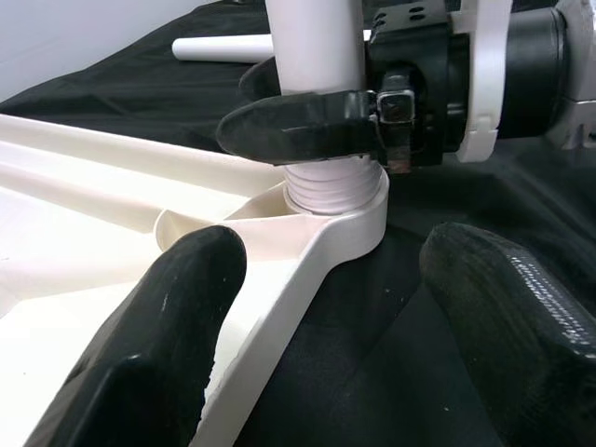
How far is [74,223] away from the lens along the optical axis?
214 millimetres

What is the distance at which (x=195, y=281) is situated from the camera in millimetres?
72

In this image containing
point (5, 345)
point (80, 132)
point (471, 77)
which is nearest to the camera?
point (471, 77)

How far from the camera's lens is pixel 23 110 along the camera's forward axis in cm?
36.1

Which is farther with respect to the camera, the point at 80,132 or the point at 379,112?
the point at 80,132

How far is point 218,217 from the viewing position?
0.664ft

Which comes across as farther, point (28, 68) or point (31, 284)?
point (28, 68)

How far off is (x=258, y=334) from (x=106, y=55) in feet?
1.720

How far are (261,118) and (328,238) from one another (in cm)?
6.1

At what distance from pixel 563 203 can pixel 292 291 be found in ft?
0.477

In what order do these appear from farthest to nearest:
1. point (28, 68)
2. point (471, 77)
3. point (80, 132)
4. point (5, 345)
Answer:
1. point (28, 68)
2. point (80, 132)
3. point (5, 345)
4. point (471, 77)

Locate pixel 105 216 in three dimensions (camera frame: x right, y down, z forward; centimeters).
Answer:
(-11.1, -0.3, 21.3)

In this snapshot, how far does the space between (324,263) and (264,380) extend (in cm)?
5.7

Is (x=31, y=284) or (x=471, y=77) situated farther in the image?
(x=31, y=284)

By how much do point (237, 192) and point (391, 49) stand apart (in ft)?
0.389

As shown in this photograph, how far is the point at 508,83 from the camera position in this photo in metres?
0.131

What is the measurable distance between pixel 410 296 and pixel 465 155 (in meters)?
0.062

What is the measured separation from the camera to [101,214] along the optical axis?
0.701ft

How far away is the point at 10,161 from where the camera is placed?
26.0cm

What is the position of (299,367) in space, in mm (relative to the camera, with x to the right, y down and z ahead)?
(-1, 57, 148)

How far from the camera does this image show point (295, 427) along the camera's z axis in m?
0.132

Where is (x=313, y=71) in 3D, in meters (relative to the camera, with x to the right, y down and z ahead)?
(0.004, -0.055, 0.138)

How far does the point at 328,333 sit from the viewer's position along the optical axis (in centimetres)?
15.7
